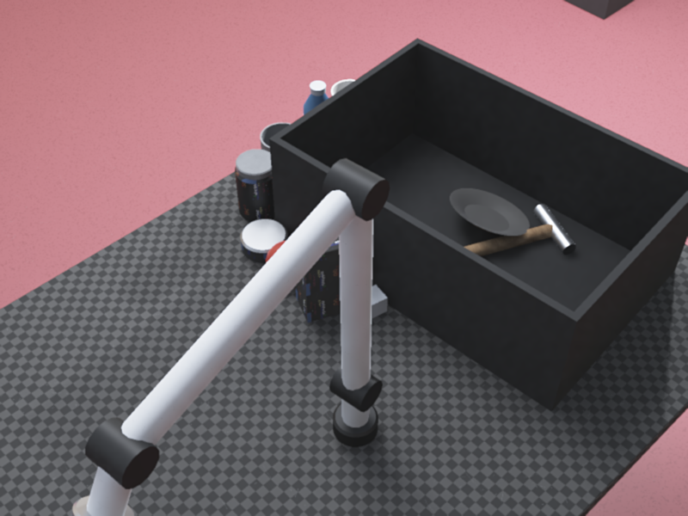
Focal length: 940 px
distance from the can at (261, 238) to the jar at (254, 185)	0.3 ft.
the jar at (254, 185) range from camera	5.5 ft.
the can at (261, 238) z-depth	5.5 ft.
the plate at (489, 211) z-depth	5.8 ft.
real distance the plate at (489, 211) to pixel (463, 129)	0.6 ft.
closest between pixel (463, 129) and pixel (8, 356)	Pixel (8, 356).
